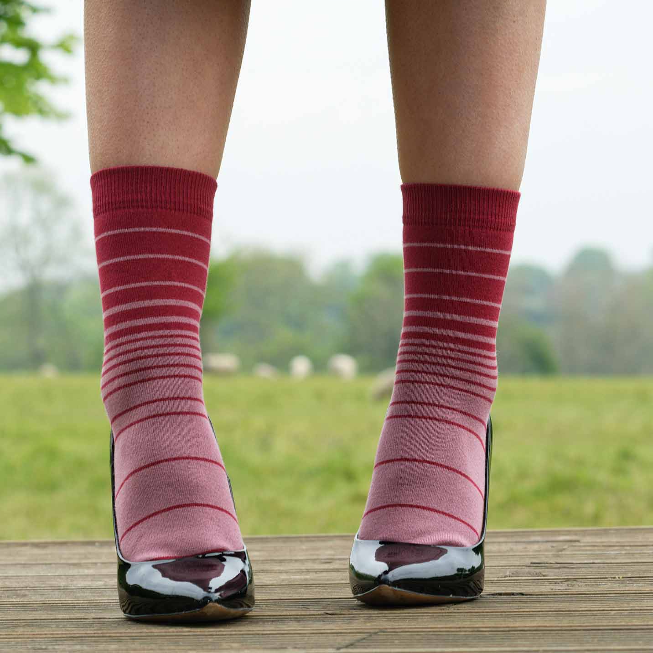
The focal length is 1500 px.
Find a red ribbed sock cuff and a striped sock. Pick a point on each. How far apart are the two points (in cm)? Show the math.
Red ribbed sock cuff: pixel (153, 189), depth ≈ 101.0 cm
Striped sock: pixel (160, 362), depth ≈ 100.8 cm
Gap in the image plane ≈ 11.7 cm
Depth gap = 101.0 − 100.8 = 0.2 cm
Total distance = √(gap in the image plane² + depth gap²) = √(11.7² + 0.2²) = 11.7 cm
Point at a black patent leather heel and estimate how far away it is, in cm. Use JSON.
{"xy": [183, 582], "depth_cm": 94.0}
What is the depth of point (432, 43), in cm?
104.2
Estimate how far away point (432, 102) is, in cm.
104.6
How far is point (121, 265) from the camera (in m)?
1.02
